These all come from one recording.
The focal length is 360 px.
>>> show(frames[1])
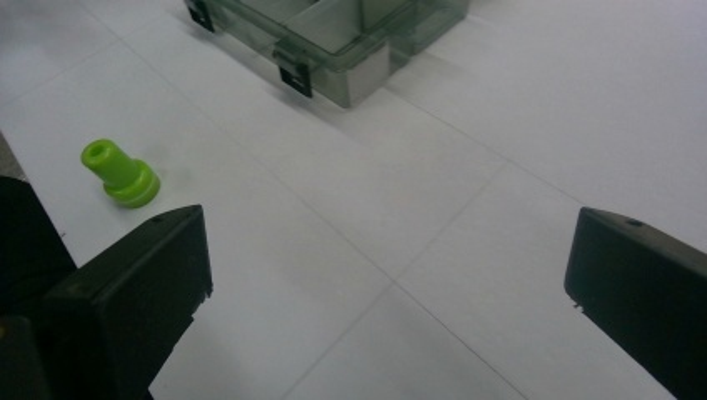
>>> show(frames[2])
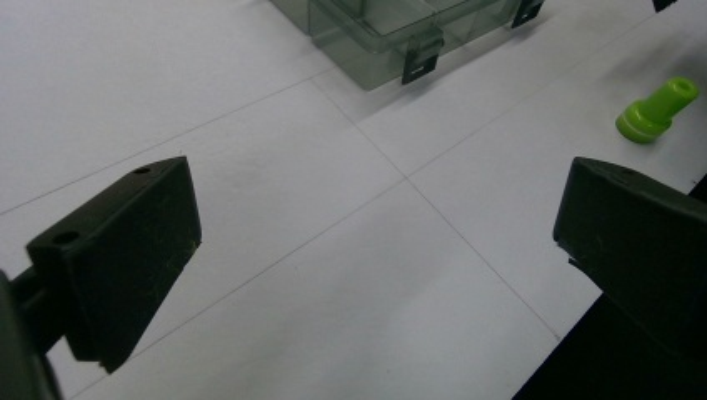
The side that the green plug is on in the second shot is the right.
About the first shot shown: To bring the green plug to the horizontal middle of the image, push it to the right.
